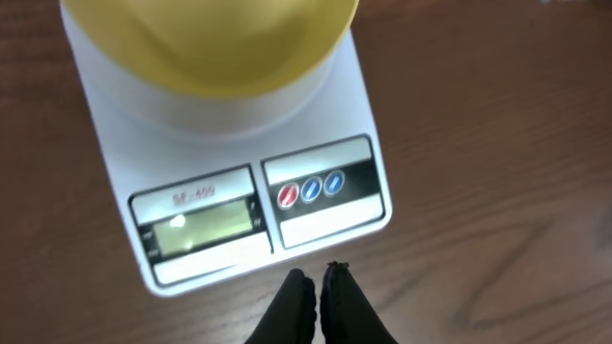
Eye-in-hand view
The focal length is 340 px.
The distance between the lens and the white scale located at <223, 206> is 19.3 cm.
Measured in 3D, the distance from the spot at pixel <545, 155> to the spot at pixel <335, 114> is 17.6 cm.
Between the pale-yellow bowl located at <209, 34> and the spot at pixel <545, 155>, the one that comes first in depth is the pale-yellow bowl located at <209, 34>.
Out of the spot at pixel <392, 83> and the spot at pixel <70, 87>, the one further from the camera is the spot at pixel <392, 83>.
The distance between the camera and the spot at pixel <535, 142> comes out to 25.0 cm.
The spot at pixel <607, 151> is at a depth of 26.1 cm.
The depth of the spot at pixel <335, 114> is 20.1 cm.
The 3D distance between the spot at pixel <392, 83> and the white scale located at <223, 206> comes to 13.9 cm.
